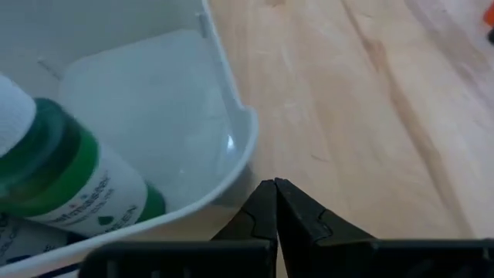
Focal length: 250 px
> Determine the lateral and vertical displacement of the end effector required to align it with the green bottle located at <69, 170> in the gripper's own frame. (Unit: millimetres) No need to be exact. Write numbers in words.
left by sixty-five millimetres; up by twenty-one millimetres
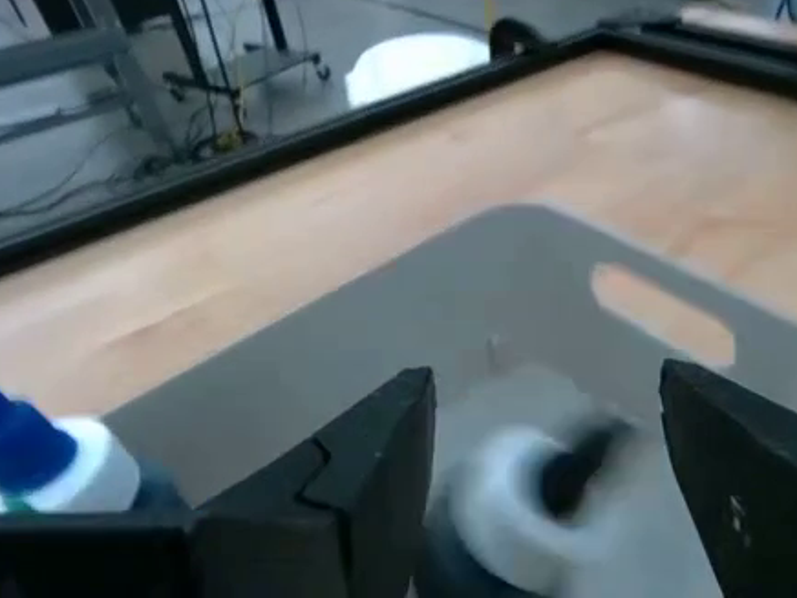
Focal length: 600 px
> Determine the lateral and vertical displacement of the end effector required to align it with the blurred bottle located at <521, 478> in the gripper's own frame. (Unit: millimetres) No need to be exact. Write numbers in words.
left by one millimetre; down by fifty-one millimetres
